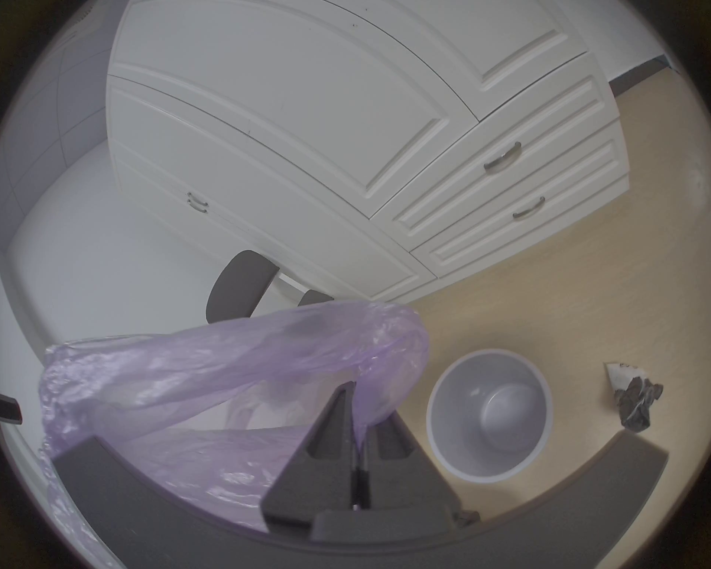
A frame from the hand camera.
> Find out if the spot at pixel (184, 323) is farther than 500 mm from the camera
Yes
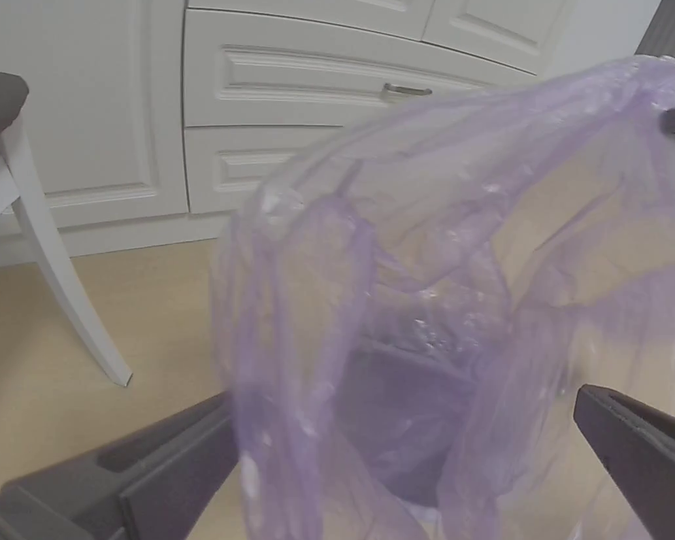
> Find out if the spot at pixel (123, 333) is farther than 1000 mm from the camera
No
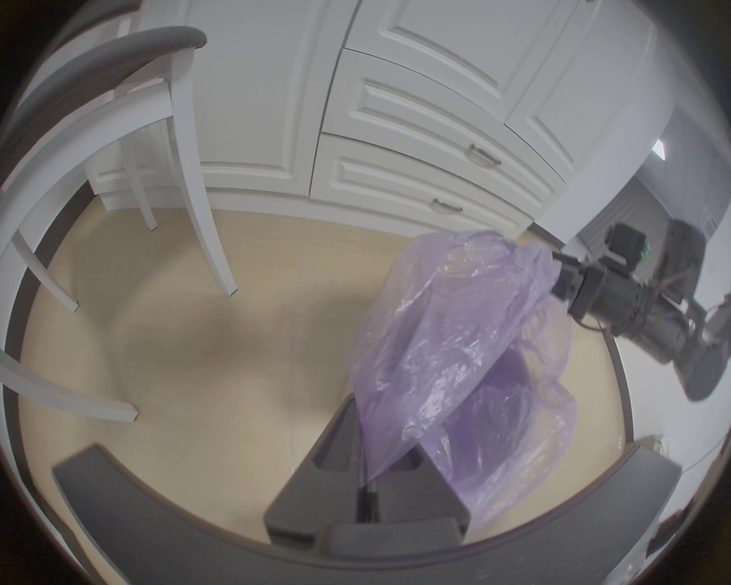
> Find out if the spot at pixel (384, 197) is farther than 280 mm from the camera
Yes
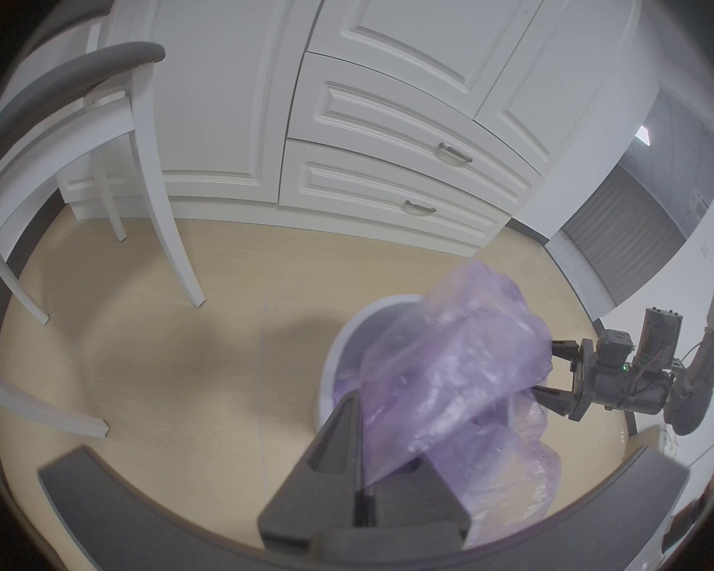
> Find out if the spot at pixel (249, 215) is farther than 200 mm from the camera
Yes
